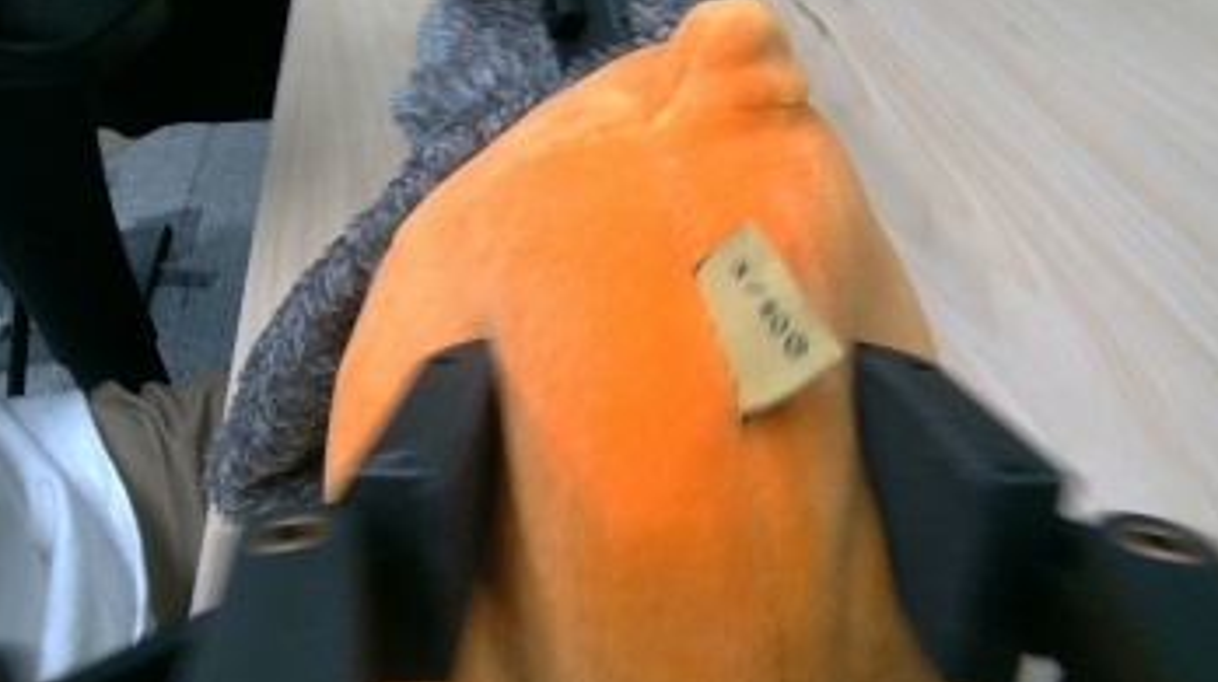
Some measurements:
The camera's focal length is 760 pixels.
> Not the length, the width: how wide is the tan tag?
1.1 centimetres
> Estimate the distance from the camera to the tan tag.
8.6 centimetres
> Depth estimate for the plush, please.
8.7 centimetres
